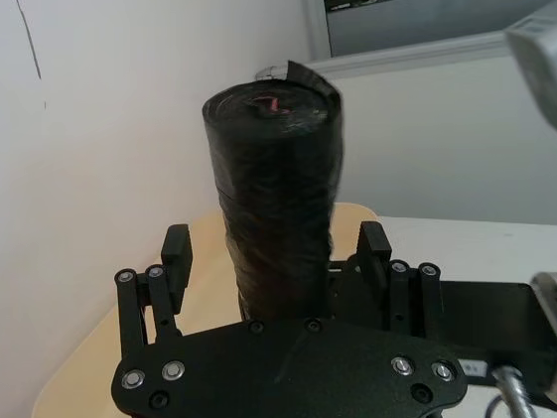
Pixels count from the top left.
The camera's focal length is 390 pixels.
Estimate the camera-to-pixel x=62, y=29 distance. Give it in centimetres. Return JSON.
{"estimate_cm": 35.7}
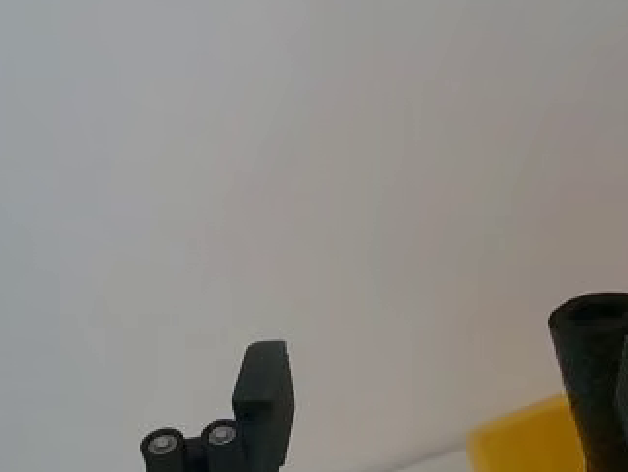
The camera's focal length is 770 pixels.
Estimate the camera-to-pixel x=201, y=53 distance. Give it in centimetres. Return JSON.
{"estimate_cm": 49.0}
